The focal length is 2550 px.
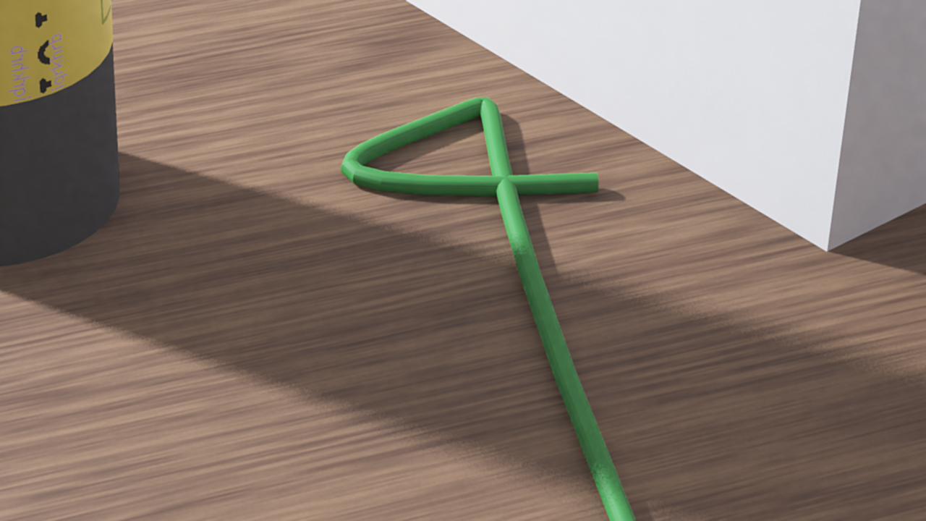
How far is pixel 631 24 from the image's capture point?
59.7cm

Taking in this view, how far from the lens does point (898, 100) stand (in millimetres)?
563

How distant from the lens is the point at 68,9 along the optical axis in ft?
1.746

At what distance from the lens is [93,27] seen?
0.543 meters

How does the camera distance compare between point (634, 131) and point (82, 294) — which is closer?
point (82, 294)

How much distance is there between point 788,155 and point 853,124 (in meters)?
0.020

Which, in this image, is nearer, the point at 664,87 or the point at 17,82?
the point at 17,82

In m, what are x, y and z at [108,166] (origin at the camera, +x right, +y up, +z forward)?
(-0.079, 0.021, 0.566)

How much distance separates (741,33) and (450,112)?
78 millimetres

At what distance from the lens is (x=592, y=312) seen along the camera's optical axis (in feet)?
1.797

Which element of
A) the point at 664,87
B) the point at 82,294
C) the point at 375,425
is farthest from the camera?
the point at 664,87

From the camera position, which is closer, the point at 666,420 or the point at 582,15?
the point at 666,420

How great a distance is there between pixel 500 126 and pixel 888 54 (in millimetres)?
99

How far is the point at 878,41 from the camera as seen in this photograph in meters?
0.547

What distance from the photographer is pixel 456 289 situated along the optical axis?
21.79 inches

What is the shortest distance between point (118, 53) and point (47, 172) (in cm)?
9.4

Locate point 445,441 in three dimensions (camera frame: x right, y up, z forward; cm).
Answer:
(-0.3, -3.6, 50.9)

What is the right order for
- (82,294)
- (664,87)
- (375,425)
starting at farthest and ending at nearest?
(664,87)
(82,294)
(375,425)

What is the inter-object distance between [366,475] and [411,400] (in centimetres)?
2.6

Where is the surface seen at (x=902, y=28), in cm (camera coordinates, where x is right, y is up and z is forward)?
(9.5, 5.0, 55.1)

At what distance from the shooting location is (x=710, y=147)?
590mm

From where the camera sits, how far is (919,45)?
0.558 m

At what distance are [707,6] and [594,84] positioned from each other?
5.0cm
